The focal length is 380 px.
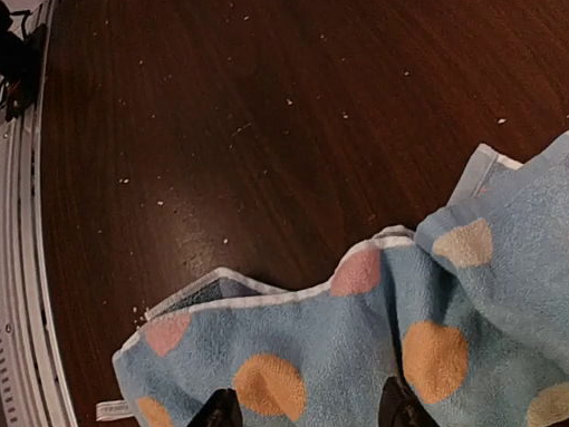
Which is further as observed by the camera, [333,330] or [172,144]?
[172,144]

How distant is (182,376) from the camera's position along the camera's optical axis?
206 mm

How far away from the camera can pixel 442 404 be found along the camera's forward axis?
164 mm

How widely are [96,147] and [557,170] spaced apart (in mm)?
394

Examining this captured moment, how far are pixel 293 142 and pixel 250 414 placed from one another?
0.19 metres

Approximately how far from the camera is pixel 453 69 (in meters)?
0.25

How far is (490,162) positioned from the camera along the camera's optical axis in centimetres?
21.9

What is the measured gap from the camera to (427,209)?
0.747 ft

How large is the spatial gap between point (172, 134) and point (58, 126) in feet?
0.63

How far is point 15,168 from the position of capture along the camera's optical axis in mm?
401

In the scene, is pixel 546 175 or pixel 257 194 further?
pixel 257 194

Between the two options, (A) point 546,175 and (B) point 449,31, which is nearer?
(A) point 546,175

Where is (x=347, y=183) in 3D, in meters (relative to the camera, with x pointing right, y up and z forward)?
(0.042, 0.020, 0.251)

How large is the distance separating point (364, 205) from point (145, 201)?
18.1cm

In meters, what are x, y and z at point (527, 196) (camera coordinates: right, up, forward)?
(0.137, 0.009, 0.184)

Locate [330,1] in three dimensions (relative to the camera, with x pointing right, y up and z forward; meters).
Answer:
(0.041, 0.194, 0.307)

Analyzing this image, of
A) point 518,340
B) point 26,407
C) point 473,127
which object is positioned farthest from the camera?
point 26,407

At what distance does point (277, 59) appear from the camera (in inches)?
11.96

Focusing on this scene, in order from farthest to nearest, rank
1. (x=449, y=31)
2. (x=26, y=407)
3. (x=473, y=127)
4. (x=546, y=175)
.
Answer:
(x=26, y=407) → (x=449, y=31) → (x=473, y=127) → (x=546, y=175)

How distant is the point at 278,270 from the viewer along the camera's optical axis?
0.818 feet

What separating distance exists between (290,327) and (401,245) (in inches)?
3.05

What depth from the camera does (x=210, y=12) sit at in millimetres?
357

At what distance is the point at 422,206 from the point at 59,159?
1.219 feet
